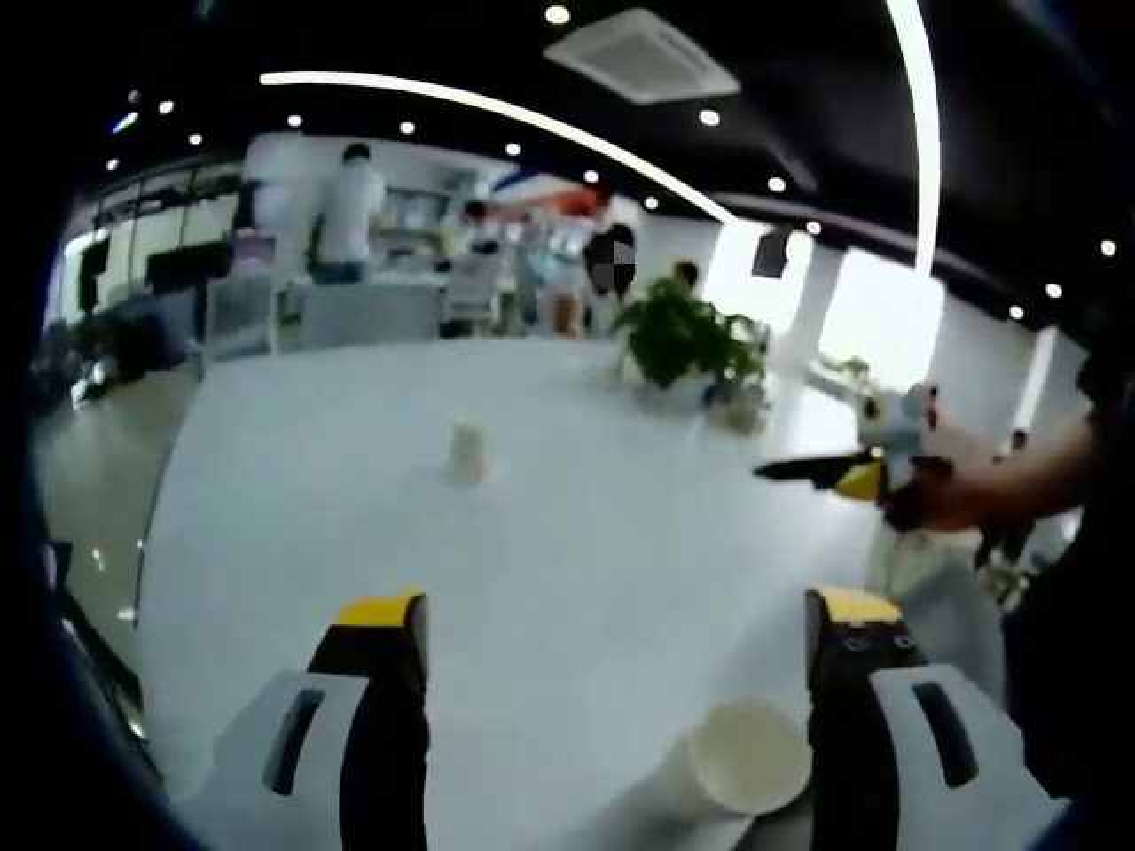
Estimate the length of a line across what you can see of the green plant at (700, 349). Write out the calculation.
Real span ≈ 33.9 cm
Opposite edges: (624, 309), (749, 376)
Span in the image = √((749 - 624)² + (376 - 309)²) = 142 px
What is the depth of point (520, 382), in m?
0.850
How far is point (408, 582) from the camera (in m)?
0.297
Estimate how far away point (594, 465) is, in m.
0.584
